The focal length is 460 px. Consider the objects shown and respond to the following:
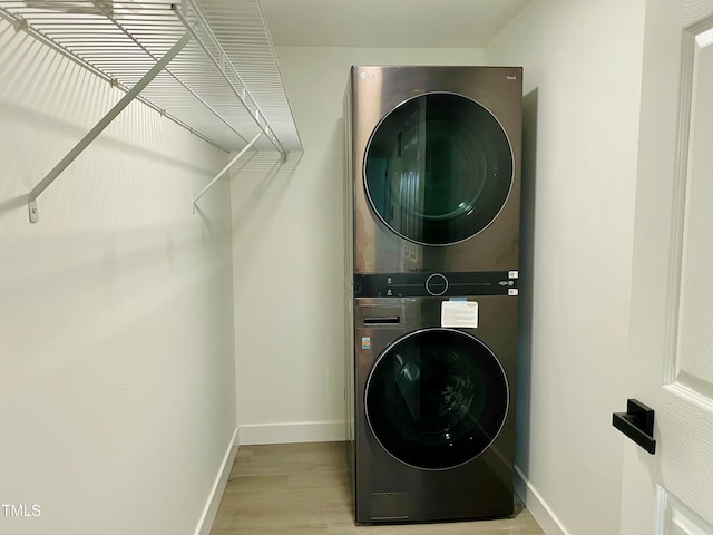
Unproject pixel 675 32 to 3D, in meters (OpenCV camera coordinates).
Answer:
(0.55, -0.40, 0.78)

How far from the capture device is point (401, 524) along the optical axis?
6.59 ft

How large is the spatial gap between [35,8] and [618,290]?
5.20ft

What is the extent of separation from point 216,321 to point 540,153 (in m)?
1.67

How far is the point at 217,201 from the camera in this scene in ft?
7.46

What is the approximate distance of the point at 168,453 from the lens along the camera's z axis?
147 centimetres

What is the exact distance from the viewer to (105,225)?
1057mm

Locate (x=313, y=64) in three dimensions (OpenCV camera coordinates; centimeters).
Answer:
(-24, -112, 252)

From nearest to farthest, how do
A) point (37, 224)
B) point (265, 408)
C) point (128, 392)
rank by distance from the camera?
point (37, 224) → point (128, 392) → point (265, 408)

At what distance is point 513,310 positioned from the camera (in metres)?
1.94

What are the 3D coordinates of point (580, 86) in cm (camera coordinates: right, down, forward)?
(80, -64, 162)

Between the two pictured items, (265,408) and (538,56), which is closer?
(538,56)

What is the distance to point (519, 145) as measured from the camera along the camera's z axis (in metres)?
1.88

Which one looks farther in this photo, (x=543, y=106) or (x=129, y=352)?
(x=543, y=106)

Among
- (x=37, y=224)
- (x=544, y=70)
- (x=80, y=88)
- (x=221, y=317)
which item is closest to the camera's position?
(x=37, y=224)

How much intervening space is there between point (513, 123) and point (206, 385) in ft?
5.62

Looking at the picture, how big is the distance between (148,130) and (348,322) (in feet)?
4.23

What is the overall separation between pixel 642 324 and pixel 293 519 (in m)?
1.75

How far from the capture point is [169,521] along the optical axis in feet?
4.81

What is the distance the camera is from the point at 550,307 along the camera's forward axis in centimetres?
187

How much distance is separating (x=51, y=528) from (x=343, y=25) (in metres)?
2.19

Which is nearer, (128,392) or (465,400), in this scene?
(128,392)

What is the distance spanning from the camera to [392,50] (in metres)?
2.55
